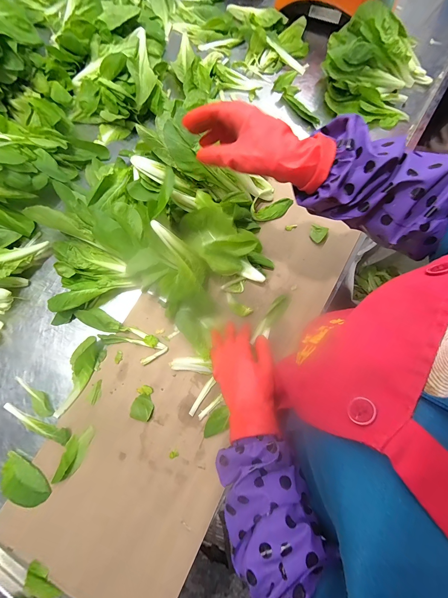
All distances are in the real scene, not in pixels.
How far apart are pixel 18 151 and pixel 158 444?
57.6cm

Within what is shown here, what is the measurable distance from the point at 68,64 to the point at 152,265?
507mm

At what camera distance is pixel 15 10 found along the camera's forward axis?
564 mm

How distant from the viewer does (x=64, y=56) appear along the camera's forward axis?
1.743ft

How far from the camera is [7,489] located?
0.384m

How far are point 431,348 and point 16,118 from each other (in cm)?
81.3

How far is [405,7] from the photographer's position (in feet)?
3.530

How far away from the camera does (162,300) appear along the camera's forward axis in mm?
453

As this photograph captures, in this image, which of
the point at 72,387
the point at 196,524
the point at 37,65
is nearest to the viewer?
the point at 196,524

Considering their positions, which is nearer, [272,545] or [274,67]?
[272,545]

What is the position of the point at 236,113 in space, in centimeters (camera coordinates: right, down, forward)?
(1.4, -20.7, 28.3)

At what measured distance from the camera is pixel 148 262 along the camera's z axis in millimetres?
434

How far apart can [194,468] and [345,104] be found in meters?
0.796

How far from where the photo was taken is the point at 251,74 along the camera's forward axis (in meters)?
0.610

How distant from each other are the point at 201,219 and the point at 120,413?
36.4 cm

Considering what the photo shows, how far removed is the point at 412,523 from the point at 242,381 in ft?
0.722

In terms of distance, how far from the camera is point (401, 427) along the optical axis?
15.9 centimetres

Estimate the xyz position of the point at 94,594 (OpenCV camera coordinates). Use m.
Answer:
(-0.181, 0.412, 0.353)

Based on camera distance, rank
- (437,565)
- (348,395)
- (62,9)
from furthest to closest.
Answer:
(62,9)
(348,395)
(437,565)

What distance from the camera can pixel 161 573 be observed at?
0.361 metres

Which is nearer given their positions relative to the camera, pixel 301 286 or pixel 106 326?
pixel 106 326

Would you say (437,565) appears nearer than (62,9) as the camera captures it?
Yes

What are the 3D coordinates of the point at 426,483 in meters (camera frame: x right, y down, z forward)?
(0.111, 0.101, 0.139)
